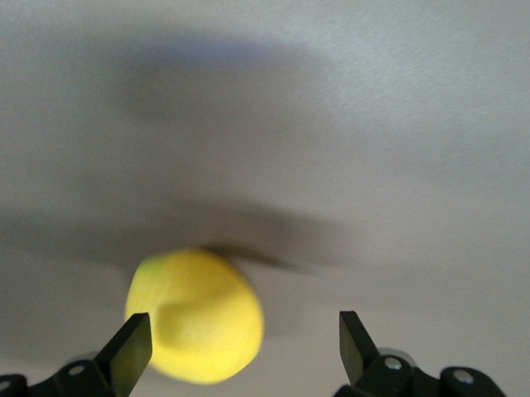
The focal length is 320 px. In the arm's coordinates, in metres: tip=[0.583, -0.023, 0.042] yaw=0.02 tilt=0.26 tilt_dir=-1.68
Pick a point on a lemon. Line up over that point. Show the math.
Lemon: at (203, 308)
Going straight down, the gripper lands at: (248, 298)
Error right in the image ≈ -0.021 m
Error up in the image ≈ 0.004 m
Image right, in the arm's axes = (cos(yaw), sin(yaw)) = (cos(0.02), sin(0.02)) = (1.000, 0.020)
Image up, in the arm's axes = (-sin(yaw), cos(yaw)) = (-0.020, 1.000)
Move = error right × image right + error up × image up = -0.021 × (1.000, 0.020) + 0.004 × (-0.020, 1.000) = (-0.021, 0.004) m
Target = tip + move = (0.583, -0.023) + (-0.021, 0.004) = (0.562, -0.019) m
Length of the move = √((-0.021)² + 0.004²) = 0.021 m
Lined up before moving (within 0.02 m)? 0.021 ≥ 0.02, so no
